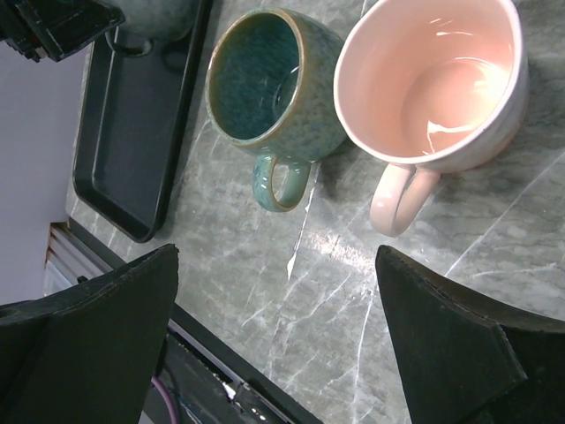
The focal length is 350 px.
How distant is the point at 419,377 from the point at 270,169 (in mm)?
171

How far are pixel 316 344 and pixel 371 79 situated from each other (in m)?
0.22

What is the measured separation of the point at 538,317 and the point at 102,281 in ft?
0.37

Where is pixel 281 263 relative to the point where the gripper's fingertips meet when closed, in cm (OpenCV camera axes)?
(-0.2, 3.1, 17.6)

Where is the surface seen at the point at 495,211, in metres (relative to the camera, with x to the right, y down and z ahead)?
(0.132, 0.001, 0.220)

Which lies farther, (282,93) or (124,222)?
(124,222)

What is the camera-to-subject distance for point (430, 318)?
0.09m

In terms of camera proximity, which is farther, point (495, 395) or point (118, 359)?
point (118, 359)

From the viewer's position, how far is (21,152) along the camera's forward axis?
0.58 m

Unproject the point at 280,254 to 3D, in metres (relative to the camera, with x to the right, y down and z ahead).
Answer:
(-0.008, 0.042, 0.326)

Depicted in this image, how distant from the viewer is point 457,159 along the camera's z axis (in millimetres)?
174

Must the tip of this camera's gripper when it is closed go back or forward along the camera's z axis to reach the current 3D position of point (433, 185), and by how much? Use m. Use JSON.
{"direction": "forward", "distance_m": 0.072}

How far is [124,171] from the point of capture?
1.629 feet

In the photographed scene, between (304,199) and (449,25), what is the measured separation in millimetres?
169

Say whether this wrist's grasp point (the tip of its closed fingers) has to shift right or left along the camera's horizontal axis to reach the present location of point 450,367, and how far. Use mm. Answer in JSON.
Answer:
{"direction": "right", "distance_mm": 43}

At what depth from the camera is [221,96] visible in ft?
0.88

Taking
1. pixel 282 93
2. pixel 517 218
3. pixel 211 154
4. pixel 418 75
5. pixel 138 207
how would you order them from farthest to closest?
pixel 138 207 → pixel 211 154 → pixel 282 93 → pixel 418 75 → pixel 517 218

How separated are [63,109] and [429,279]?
0.69 meters

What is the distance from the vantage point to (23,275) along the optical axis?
2.115 ft

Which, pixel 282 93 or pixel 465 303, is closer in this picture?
pixel 465 303

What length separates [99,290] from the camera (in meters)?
0.09

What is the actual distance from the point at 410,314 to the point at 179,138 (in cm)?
36.1

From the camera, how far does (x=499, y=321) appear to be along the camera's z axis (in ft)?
0.23

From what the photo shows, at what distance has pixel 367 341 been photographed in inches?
10.73

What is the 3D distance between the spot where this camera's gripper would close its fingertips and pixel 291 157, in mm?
114

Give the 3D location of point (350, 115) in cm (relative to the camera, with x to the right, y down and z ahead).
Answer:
(3.4, -5.2, 19.1)

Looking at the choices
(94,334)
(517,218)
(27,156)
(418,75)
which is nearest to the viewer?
(94,334)
